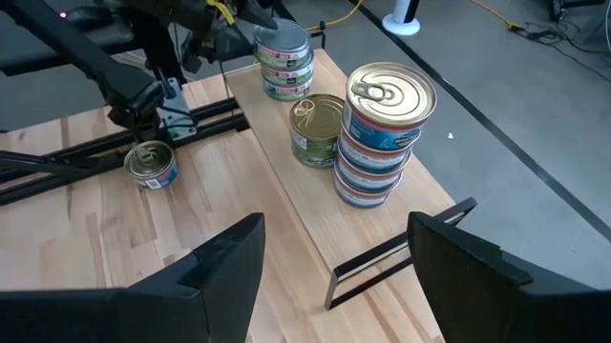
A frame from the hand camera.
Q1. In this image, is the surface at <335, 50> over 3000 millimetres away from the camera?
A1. No

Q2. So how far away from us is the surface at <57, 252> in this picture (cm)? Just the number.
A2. 50.5

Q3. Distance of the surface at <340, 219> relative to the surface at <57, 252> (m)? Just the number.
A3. 0.474

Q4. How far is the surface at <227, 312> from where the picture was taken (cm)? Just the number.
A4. 7.1

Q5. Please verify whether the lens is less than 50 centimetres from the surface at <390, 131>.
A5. Yes

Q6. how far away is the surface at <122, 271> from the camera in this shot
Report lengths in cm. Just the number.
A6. 49.2

